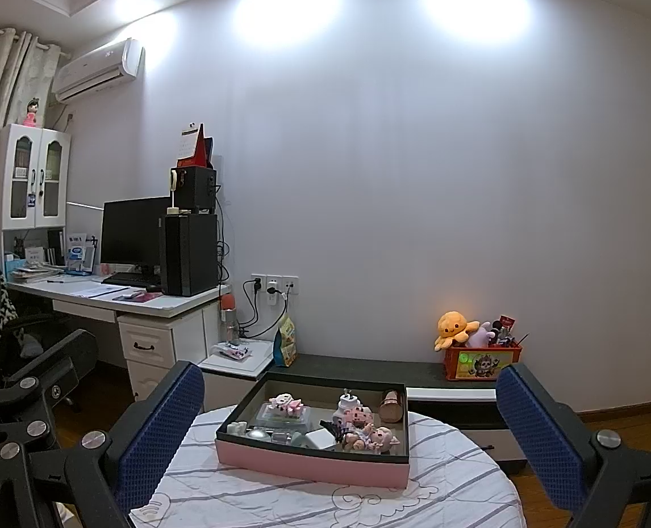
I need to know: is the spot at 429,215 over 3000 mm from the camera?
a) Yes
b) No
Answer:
b
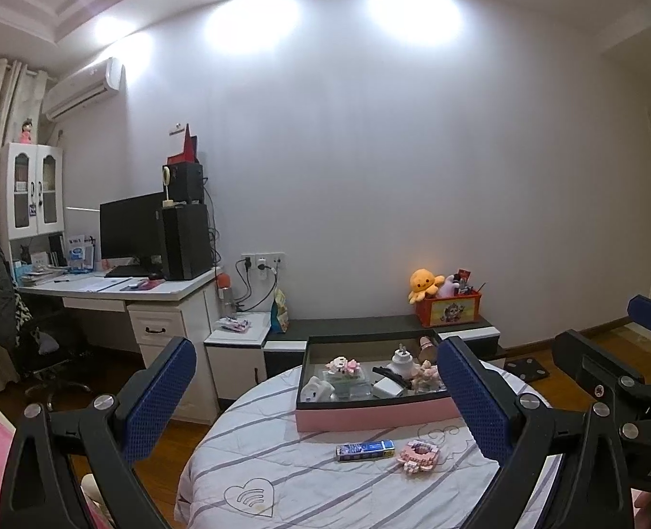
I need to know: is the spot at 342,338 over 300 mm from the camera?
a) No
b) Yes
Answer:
b
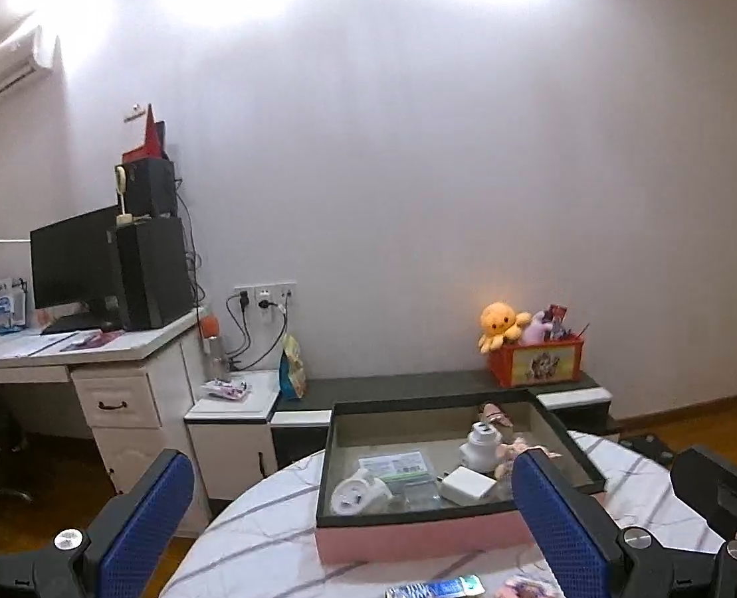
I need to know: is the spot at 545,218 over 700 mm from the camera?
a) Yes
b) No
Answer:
a
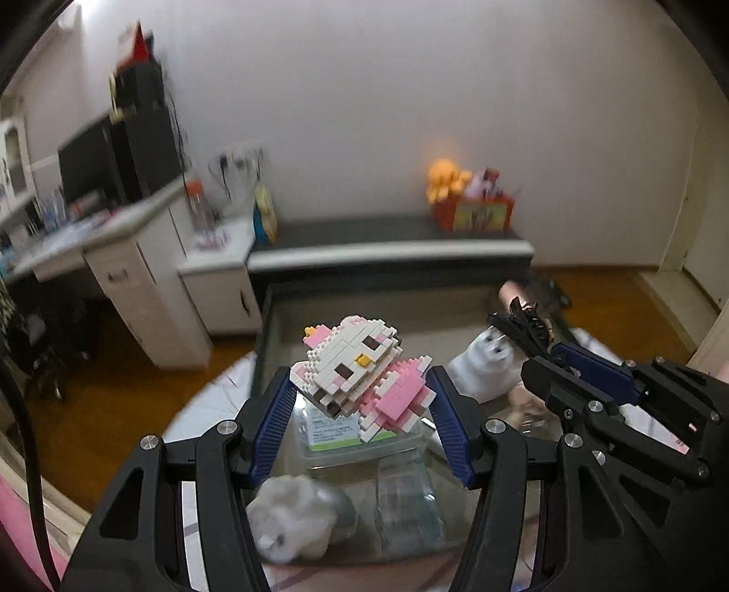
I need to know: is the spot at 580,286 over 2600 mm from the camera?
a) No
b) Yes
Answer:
a
